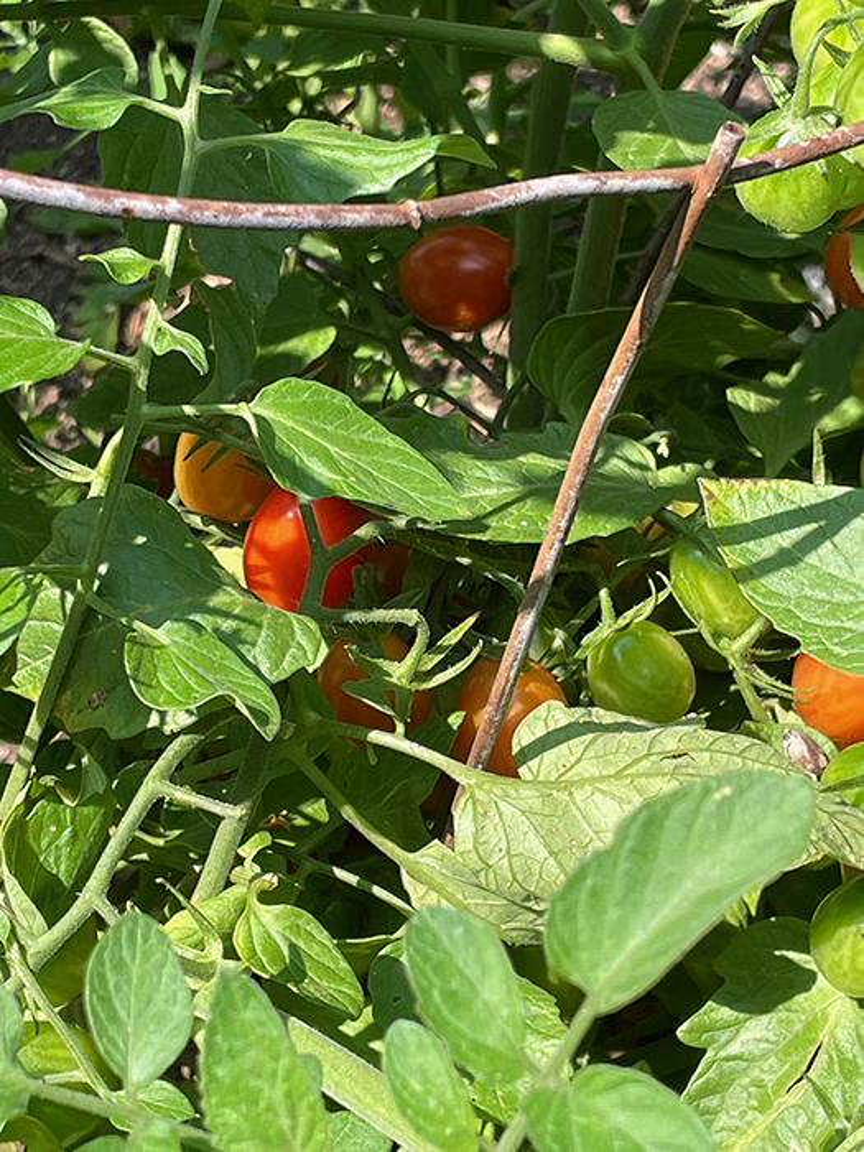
The depth of the yellow-orange tomato at x=517, y=710 is 15 in.
In this image, the depth of the green leaf at x=535, y=479 is roughly 15 in.
Measured from the camera, the closer of the unripe green tomato at x=792, y=185 and the ripe red tomato at x=295, y=552 is the unripe green tomato.
From the look of it, the surface at x=632, y=775 is 14 in from the camera.
The camera sees the surface at x=372, y=779 at a depth of 15 in.
From the look of it, the surface at x=203, y=519 is 17 in from the camera.
